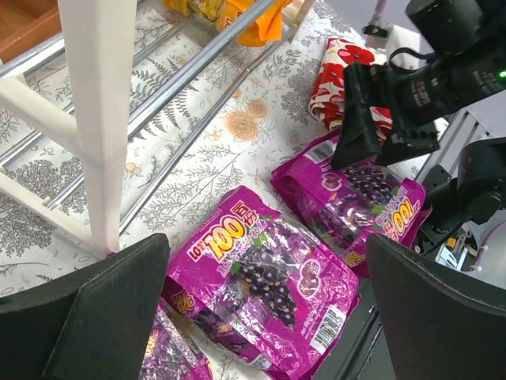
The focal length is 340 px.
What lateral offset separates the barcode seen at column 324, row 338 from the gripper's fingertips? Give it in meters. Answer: Right: 0.048 meters.
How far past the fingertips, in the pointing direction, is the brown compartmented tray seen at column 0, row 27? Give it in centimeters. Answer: Approximately 29.1 centimeters.
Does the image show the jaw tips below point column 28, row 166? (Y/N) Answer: Y.
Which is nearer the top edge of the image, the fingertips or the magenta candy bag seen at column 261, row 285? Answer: The fingertips.
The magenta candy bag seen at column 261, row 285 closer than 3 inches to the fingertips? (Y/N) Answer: N.
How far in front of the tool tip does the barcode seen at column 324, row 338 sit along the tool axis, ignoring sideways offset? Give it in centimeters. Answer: Approximately 1.5 centimeters.
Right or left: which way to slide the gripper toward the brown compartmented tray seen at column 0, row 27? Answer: Left.
